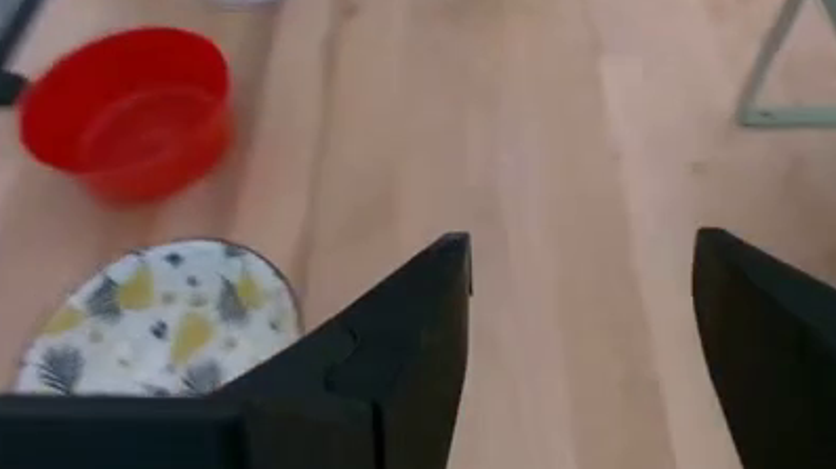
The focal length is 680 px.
- With the gripper opened to 70 millimetres, will the red mini bowl fit between the fingers? (yes/no)
- No.
- Find the depth of the red mini bowl. A rough figure will do. Don't use digits.
- Four hundred forty-six millimetres.
